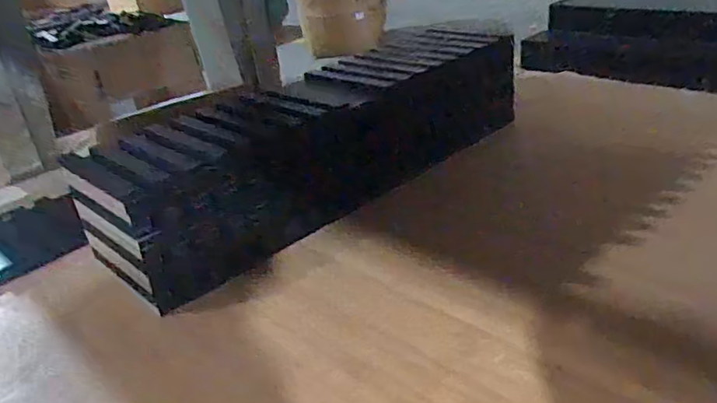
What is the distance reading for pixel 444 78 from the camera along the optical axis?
3.286 feet

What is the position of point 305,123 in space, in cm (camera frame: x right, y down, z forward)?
(-7.3, -10.7, 81.7)

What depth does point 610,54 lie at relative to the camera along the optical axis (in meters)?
2.108

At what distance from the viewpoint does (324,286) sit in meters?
0.683

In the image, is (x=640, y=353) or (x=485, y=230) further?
(x=485, y=230)

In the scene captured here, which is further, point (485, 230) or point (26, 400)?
point (485, 230)

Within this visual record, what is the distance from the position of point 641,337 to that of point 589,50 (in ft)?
5.946

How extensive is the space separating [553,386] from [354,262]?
0.981 ft

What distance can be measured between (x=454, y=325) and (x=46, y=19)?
2.013 meters

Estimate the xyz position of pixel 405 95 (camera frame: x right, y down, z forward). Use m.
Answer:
(0.076, -0.171, 0.961)

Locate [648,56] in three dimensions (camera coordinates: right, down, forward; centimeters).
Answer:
(98.5, -49.3, 202.8)

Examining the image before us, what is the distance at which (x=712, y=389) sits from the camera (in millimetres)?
481

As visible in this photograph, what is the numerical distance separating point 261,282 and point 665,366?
16.49 inches

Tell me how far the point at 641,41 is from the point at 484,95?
1.316m

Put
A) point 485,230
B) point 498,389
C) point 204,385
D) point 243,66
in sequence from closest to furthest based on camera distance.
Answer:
point 498,389, point 204,385, point 485,230, point 243,66

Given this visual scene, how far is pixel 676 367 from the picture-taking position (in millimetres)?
505

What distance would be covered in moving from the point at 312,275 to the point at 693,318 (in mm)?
397

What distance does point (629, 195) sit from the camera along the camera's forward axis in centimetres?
98.5

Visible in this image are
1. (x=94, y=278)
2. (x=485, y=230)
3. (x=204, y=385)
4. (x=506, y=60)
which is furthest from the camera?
(x=506, y=60)

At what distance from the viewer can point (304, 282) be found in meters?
0.691

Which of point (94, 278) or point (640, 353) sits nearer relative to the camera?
point (640, 353)

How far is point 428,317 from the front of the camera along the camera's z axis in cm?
61.7

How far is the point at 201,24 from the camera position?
157.4 cm
